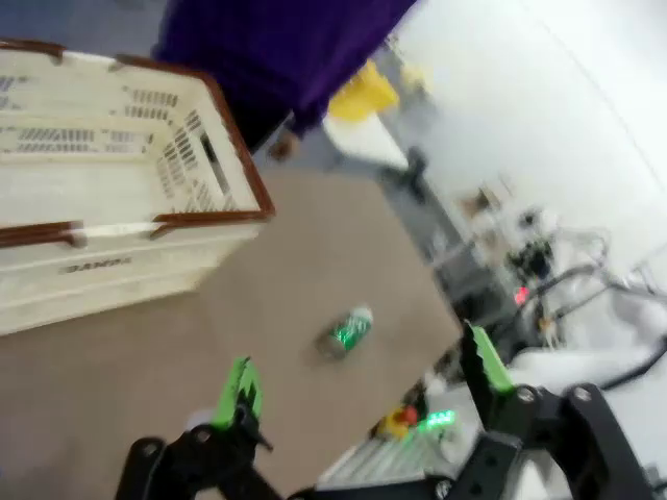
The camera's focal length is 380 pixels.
Which is closer to where the photo was taken from, the spot at (183,335) or the spot at (635,208)?
=> the spot at (183,335)
From the camera, how far is the spot at (417,214)?
=> 3.95 m
Distance of the spot at (588,205) from the lens?
=> 3.35 m
I want to know how far the spot at (490,163) is from the camera.
=> 3.87 m
Based on this photo, what's the distance between the spot at (635,208) and the spot at (588,205)?
=> 0.56 m
Work out how far the spot at (644,240) is from the spot at (183,335).
=> 4.31 m
